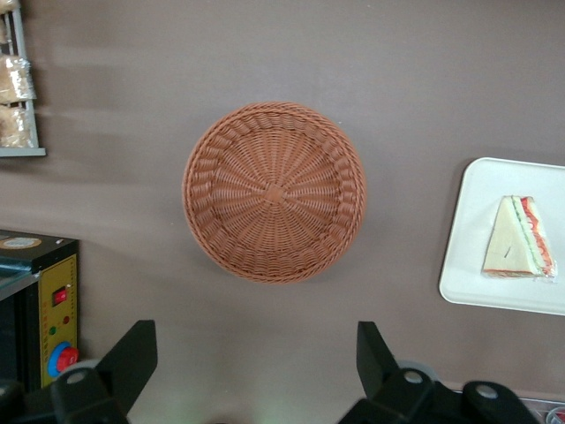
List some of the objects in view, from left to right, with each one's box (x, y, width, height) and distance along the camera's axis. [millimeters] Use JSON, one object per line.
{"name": "black yellow toaster oven", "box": [0, 230, 79, 161], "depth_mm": 523}
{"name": "round wicker basket", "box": [183, 102, 182, 182], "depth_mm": 588}
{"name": "white rectangular tray", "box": [440, 158, 125, 157], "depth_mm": 586}

